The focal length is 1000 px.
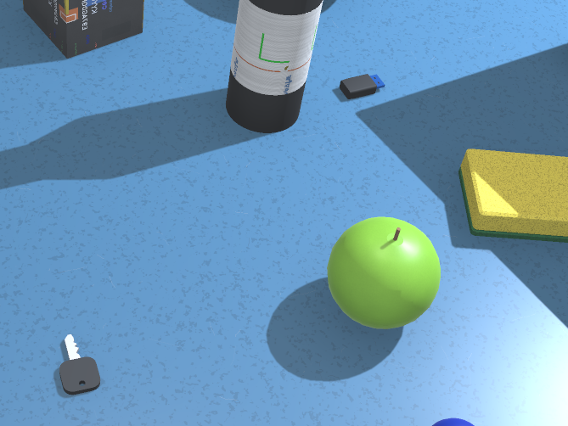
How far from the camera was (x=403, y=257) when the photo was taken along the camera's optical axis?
0.632 metres

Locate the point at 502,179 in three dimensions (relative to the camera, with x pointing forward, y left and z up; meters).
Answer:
(0.753, -0.164, 0.025)

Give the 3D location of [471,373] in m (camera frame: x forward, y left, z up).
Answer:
(0.663, -0.124, -0.106)

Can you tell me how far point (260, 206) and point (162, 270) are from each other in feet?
0.310

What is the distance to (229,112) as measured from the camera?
793mm

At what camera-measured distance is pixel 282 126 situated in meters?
0.789

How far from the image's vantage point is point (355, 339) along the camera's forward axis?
0.668 m

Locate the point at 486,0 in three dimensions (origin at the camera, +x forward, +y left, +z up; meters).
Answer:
(0.953, -0.193, 0.202)

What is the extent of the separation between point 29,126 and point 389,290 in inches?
12.21

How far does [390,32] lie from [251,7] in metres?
0.223

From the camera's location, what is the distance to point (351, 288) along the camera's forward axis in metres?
0.637

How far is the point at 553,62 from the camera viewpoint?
903mm

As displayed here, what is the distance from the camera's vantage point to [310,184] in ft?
2.486

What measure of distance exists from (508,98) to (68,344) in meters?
0.441

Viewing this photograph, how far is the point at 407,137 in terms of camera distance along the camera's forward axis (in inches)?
31.85

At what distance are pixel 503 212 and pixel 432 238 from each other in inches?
2.15

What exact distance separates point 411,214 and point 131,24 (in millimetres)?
285

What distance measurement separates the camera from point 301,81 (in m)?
0.766
